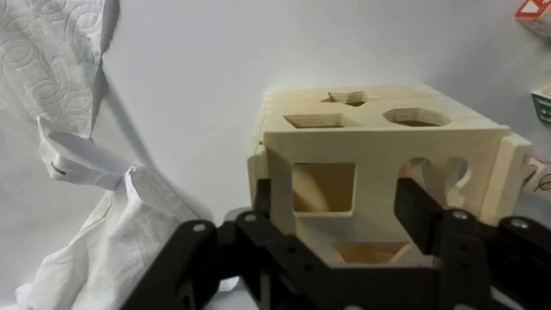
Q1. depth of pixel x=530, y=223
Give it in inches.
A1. 4 inches

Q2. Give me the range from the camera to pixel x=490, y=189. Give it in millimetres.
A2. 170 millimetres

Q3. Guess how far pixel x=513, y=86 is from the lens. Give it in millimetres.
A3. 276 millimetres

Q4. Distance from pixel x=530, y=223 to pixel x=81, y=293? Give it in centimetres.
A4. 39 centimetres

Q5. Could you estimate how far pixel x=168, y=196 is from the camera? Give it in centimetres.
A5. 33 centimetres

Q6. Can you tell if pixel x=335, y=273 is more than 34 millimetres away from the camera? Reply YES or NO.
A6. YES

